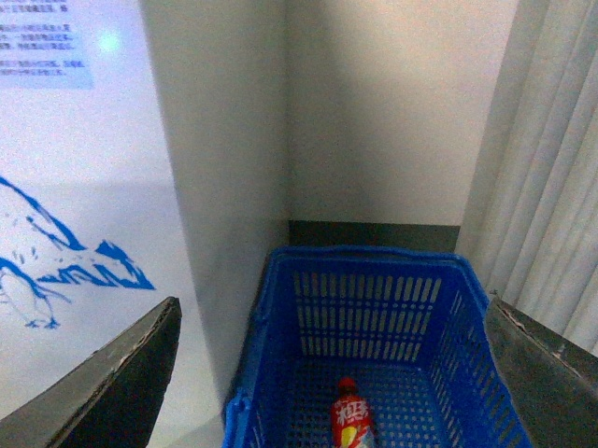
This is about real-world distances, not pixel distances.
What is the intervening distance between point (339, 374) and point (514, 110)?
577 mm

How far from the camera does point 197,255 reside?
29.7 cm

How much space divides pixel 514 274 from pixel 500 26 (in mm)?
427

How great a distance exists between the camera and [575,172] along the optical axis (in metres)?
0.496

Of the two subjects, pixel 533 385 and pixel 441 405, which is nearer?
pixel 533 385

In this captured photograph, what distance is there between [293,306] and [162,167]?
1.549 feet

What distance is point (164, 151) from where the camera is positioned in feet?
0.776

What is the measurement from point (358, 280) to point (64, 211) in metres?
0.477

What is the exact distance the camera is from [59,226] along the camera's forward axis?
27.4 centimetres

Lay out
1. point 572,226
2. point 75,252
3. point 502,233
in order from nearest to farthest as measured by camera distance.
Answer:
point 75,252
point 572,226
point 502,233

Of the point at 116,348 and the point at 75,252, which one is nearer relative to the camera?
the point at 116,348

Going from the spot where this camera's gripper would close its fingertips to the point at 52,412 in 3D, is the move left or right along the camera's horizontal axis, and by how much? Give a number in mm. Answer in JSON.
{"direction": "left", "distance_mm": 49}

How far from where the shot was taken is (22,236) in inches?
11.11

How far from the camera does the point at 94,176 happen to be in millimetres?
249

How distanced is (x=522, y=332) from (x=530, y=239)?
0.620 meters

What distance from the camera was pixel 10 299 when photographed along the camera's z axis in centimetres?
32.2

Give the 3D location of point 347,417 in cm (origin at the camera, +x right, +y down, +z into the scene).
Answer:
(7.6, 30.3, 59.2)

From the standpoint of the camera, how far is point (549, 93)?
530 millimetres

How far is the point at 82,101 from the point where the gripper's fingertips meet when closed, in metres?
0.212

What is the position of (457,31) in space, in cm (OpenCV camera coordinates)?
(26.7, -33.4, 62.2)

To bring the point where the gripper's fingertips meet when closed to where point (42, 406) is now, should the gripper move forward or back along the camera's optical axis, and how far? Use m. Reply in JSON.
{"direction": "back", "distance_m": 0.037}

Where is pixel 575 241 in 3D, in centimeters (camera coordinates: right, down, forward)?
(37.0, 1.7, 49.4)

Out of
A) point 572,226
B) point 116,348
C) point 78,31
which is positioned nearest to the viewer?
point 116,348

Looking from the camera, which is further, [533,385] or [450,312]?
[450,312]

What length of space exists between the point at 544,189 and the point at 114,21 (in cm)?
59.6

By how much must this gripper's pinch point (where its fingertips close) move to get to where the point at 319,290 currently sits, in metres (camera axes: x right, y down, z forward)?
(0.027, 0.087, 0.556)

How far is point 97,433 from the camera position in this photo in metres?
0.067
